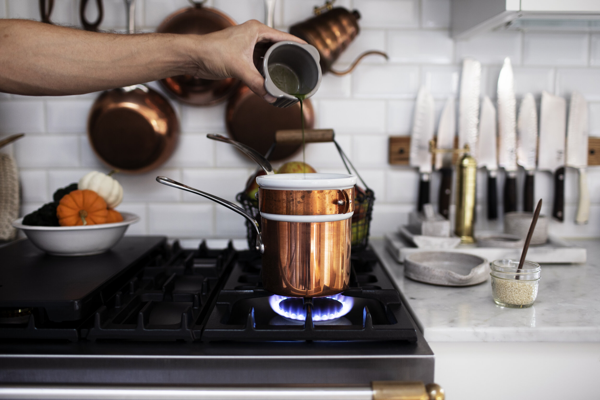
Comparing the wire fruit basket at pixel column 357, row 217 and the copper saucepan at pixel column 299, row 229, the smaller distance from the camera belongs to the copper saucepan.
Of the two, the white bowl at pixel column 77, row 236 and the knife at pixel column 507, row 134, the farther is the knife.
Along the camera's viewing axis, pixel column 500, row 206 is 5.1 feet out.
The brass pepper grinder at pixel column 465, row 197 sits 4.7 feet from the camera.
